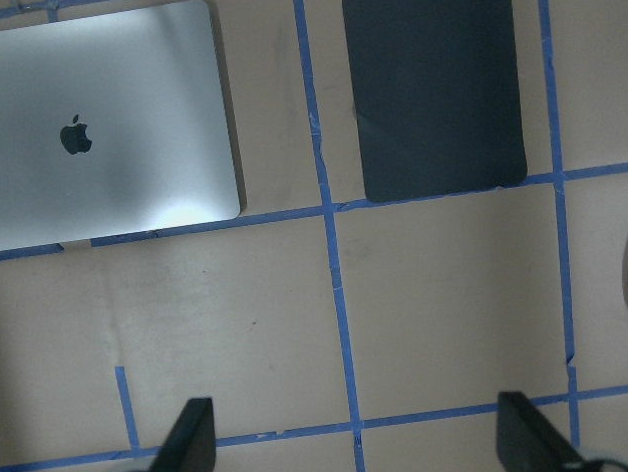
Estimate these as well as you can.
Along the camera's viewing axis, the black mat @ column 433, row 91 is 46 centimeters out.
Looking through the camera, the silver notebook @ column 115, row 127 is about 47 centimeters away.
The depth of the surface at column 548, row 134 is 46 centimeters.
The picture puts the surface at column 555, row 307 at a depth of 49 centimeters.
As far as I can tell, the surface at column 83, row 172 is 47 centimeters from the camera.
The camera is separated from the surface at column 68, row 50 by 46 centimeters.
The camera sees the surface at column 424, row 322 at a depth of 49 centimeters.
